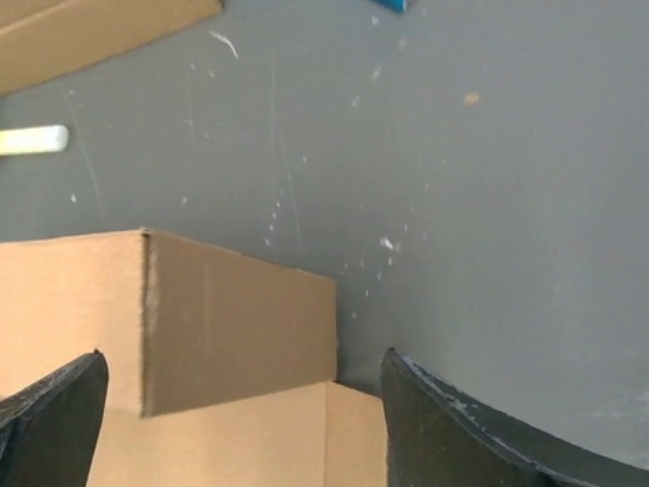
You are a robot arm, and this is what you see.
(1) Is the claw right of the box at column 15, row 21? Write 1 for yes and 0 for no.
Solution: 1
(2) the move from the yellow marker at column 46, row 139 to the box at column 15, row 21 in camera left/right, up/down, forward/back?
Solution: 1.5cm to the left, then 9.1cm up, then 2.9cm back
